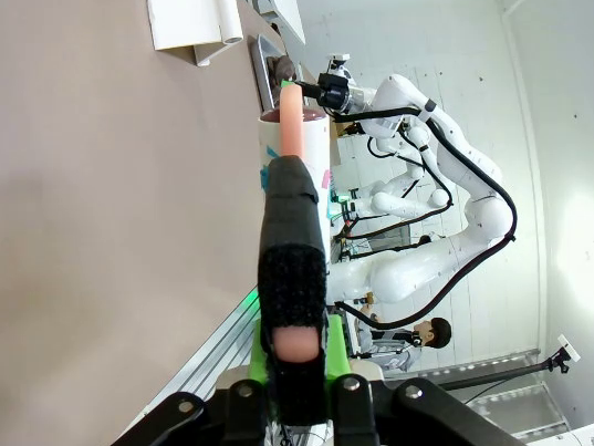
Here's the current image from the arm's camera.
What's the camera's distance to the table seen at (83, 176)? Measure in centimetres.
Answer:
29.6 cm
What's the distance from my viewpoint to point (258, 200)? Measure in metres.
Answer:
0.744 m
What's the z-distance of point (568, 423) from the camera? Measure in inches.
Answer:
111.2 in
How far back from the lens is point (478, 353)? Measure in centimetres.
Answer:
438.4 cm
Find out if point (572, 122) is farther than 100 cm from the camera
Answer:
Yes
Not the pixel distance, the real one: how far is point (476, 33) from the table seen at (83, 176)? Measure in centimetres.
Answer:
465.1 cm
